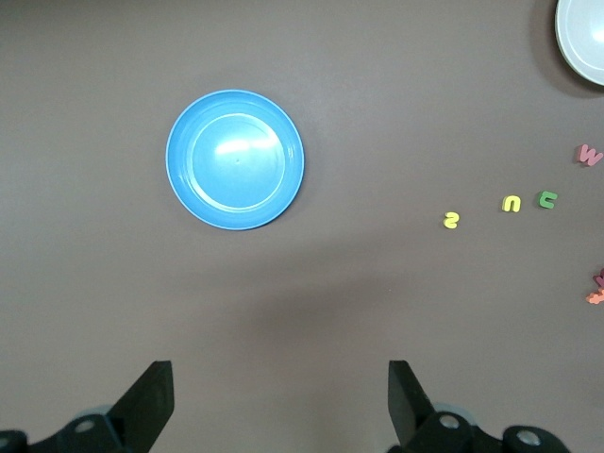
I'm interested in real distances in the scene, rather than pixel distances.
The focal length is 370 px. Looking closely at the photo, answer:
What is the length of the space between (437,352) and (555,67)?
1.521 feet

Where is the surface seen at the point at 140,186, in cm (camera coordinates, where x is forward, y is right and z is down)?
(54.4, -24.6, -6.6)

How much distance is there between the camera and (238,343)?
23.02 inches

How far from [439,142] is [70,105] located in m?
0.542

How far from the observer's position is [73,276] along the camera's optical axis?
564 millimetres

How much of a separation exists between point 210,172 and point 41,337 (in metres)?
0.385

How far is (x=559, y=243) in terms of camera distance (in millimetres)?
567

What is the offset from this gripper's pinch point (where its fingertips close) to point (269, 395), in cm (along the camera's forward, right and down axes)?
(43.5, -4.8, 21.0)

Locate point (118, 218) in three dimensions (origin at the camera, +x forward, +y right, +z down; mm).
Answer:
(551, -283, -19)

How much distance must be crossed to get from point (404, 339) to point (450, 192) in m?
0.242

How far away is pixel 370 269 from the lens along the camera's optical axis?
56.8 cm

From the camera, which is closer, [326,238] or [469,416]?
[326,238]

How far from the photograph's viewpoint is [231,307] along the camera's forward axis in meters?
0.575

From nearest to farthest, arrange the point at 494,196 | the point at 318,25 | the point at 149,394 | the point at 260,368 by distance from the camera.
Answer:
the point at 149,394, the point at 318,25, the point at 494,196, the point at 260,368

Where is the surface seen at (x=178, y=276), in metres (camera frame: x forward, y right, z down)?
(0.567, -0.196, 0.072)

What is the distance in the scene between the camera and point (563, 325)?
0.587 metres

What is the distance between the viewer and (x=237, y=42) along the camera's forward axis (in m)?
0.515

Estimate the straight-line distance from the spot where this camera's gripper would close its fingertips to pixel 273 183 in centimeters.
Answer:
39.9

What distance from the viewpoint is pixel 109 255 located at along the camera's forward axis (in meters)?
0.560

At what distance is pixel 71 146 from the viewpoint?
53.4 centimetres

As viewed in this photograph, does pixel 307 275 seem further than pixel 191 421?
No

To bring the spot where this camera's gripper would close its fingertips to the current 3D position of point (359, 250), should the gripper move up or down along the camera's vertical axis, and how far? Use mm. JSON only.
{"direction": "up", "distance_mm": 32}

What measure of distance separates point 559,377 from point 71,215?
821 mm

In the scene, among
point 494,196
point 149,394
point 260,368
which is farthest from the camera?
point 260,368

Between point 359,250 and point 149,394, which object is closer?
point 149,394

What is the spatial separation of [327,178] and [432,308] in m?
0.264

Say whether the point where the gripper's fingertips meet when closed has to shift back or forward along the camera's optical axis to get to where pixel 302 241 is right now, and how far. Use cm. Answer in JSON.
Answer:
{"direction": "forward", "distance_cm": 39.6}
